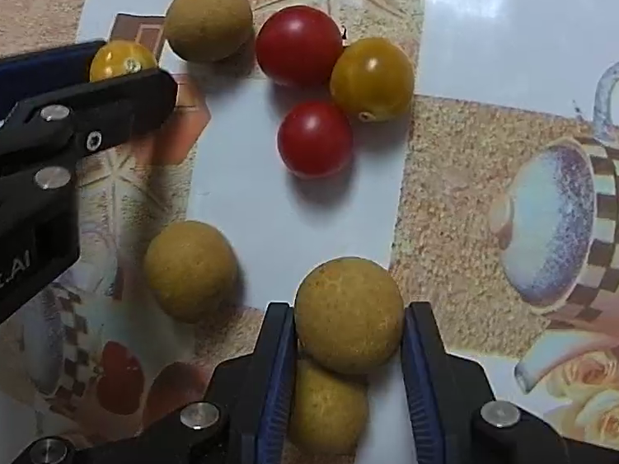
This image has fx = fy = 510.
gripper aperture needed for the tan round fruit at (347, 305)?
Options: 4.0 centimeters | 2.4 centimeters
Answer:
2.4 centimeters
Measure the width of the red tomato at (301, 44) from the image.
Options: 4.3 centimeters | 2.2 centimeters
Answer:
2.2 centimeters
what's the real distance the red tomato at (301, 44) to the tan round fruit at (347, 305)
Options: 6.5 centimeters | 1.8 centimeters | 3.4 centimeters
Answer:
6.5 centimeters
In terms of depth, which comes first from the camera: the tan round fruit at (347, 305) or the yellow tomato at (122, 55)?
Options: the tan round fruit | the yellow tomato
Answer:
the tan round fruit
